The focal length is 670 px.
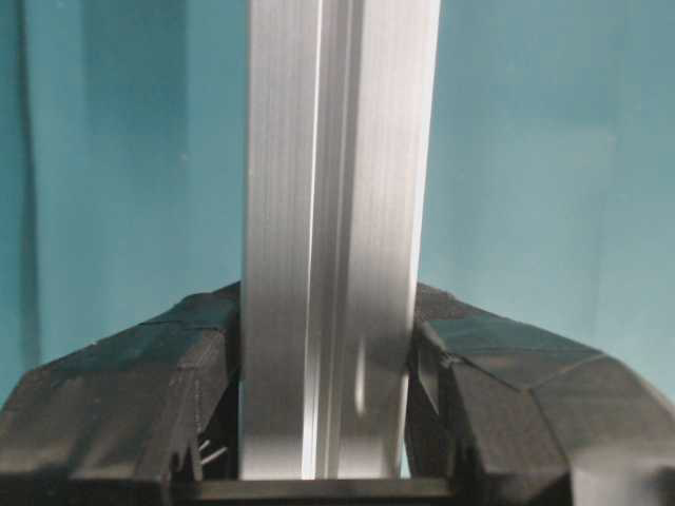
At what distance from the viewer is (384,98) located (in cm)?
10.7

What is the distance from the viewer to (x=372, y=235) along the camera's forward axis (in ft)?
0.363

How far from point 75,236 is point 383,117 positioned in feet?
0.892

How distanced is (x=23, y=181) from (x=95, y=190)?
37mm

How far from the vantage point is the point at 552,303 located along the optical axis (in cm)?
35.2

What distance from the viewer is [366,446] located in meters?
0.118

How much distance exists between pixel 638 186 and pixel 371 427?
0.280 meters

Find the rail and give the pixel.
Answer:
[338,211]

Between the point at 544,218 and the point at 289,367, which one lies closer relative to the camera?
the point at 289,367

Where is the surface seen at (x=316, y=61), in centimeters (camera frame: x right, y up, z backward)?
(-0.1, 3.0, -10.7)

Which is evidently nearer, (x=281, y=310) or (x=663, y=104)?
(x=281, y=310)

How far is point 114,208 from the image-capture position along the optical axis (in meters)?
0.339

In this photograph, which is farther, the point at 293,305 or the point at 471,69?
the point at 471,69

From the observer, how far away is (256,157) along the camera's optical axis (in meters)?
0.109

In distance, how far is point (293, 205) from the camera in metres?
0.110

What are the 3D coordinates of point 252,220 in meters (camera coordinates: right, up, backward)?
(-0.012, 0.005, -0.110)

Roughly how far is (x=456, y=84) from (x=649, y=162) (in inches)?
4.22

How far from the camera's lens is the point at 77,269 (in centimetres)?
34.5
